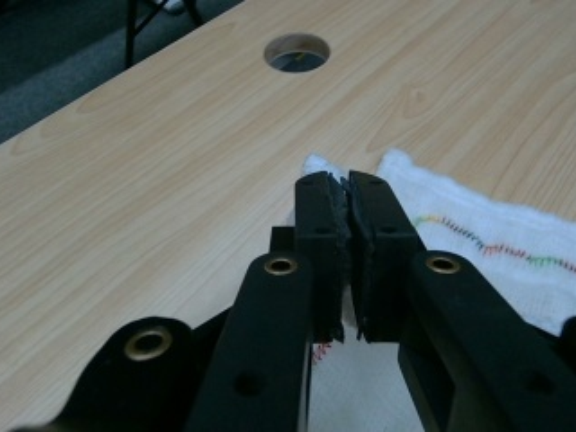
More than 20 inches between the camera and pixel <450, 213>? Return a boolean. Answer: false
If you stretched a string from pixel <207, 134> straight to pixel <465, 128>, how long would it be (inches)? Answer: approx. 6.4 inches
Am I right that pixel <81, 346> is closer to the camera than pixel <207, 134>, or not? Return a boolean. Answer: true
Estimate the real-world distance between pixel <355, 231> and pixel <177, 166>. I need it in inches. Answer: approx. 6.7 inches
